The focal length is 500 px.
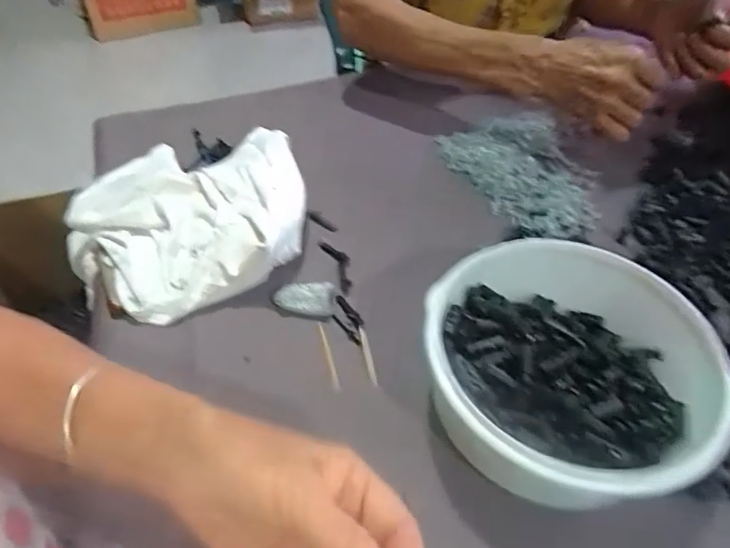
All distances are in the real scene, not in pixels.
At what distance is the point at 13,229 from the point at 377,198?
64.7 cm

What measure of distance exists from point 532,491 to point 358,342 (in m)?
0.152

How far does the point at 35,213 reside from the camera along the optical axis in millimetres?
787

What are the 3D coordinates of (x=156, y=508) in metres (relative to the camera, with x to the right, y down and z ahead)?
(-0.120, 0.135, 0.283)

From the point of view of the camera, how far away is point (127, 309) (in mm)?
386

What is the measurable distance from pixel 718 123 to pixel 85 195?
677 mm

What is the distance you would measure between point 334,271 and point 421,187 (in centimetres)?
14.5

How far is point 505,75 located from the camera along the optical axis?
50.5 cm

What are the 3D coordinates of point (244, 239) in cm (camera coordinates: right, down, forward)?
(-9.5, -2.7, 39.1)

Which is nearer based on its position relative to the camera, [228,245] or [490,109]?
[228,245]

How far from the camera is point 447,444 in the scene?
0.328 metres

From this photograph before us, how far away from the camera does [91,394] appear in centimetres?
26.3

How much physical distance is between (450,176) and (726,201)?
23.8 centimetres

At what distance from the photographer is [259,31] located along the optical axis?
82.15 inches

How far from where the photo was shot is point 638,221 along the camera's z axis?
18.30 inches

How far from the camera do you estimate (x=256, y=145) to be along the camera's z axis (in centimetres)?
46.6

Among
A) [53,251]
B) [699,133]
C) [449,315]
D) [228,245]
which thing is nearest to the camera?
[449,315]

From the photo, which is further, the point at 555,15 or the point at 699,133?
the point at 555,15

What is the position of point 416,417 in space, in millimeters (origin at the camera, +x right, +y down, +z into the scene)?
(34, 97, 341)

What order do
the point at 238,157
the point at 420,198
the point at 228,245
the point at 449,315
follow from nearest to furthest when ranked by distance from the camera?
the point at 449,315 → the point at 228,245 → the point at 238,157 → the point at 420,198

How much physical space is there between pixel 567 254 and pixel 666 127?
347 mm

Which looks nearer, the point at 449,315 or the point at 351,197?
the point at 449,315

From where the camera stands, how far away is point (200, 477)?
22.3cm
